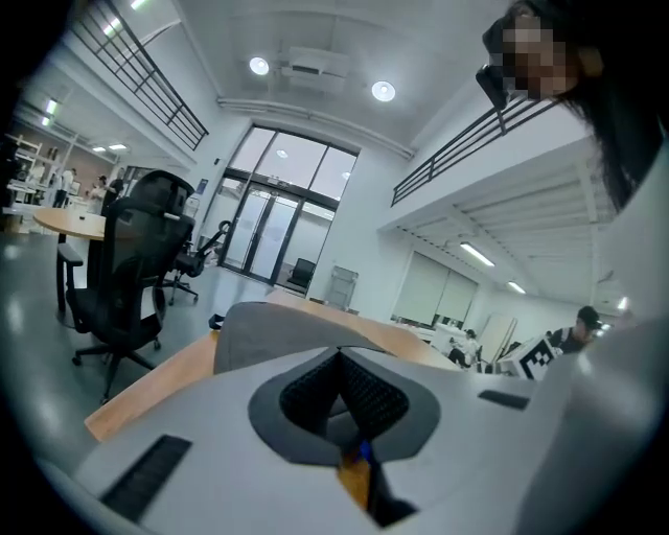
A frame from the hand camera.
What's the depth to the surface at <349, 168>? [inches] 163.9 inches
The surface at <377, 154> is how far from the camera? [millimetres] 3925 millimetres
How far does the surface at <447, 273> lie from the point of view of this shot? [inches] 177.0 inches
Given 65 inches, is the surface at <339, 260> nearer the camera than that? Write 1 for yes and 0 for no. 0
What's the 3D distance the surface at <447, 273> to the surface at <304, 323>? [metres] 5.580 metres
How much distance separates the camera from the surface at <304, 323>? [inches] 9.9 inches
